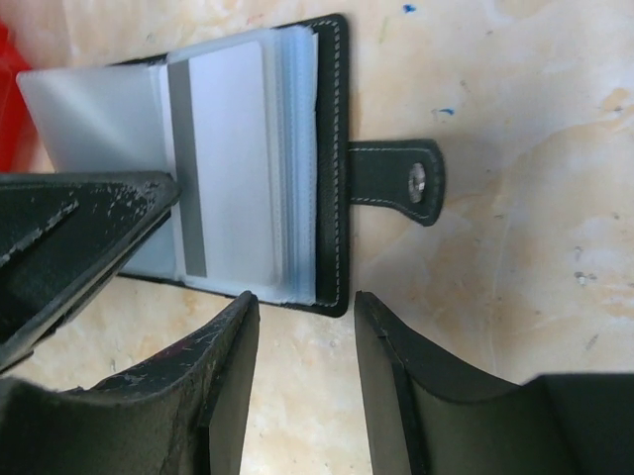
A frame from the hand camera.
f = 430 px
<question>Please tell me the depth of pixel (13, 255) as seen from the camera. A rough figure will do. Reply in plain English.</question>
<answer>Pixel (13, 255) lies at roughly 6 inches from the camera.</answer>
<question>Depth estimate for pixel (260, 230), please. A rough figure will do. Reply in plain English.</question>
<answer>The z-distance from the camera to pixel (260, 230) is 6 inches.</answer>
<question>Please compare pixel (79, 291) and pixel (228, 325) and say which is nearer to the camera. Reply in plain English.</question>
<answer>Looking at pixel (79, 291) and pixel (228, 325), the camera sits closer to pixel (228, 325).</answer>
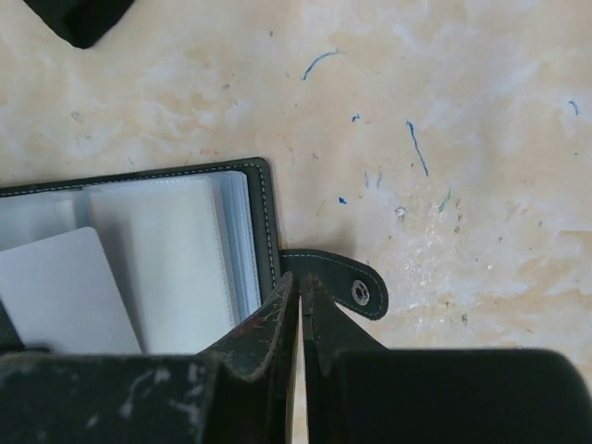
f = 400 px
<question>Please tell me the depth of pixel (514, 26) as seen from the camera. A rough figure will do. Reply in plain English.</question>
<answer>Pixel (514, 26) lies at roughly 6 inches from the camera.</answer>
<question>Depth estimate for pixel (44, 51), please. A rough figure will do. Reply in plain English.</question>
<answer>The z-distance from the camera to pixel (44, 51) is 7 inches.</answer>
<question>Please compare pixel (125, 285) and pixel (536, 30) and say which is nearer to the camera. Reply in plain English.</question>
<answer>Looking at pixel (125, 285) and pixel (536, 30), the camera sits closer to pixel (536, 30).</answer>
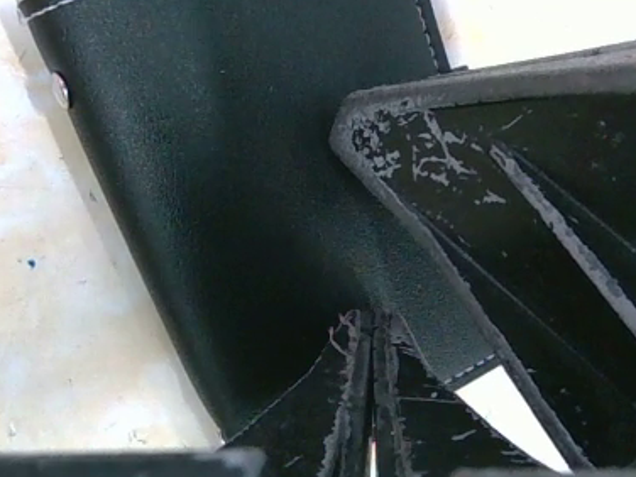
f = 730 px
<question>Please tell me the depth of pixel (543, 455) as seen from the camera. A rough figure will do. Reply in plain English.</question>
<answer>Pixel (543, 455) lies at roughly 8 inches from the camera.</answer>
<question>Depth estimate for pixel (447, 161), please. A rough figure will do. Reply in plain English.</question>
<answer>The z-distance from the camera to pixel (447, 161) is 5 inches.</answer>
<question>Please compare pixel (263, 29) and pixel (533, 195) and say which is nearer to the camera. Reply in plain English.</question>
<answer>Looking at pixel (263, 29) and pixel (533, 195), the camera sits closer to pixel (533, 195).</answer>
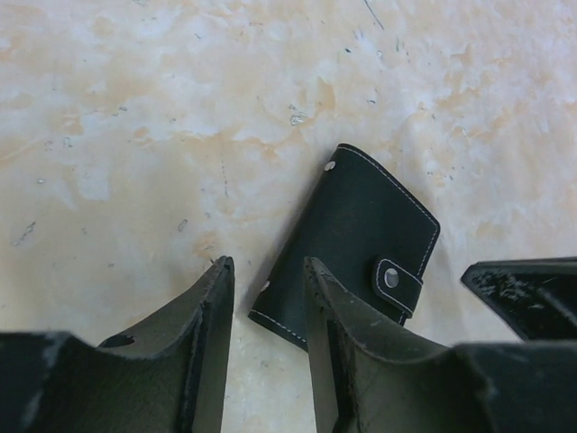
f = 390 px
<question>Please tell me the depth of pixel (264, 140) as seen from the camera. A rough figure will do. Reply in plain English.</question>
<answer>Pixel (264, 140) lies at roughly 8 inches from the camera.</answer>
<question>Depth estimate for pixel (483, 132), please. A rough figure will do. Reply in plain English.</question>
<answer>The z-distance from the camera to pixel (483, 132) is 12 inches.</answer>
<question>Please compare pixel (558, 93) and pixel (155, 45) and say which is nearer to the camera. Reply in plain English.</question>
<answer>Looking at pixel (558, 93) and pixel (155, 45), the camera sits closer to pixel (155, 45).</answer>
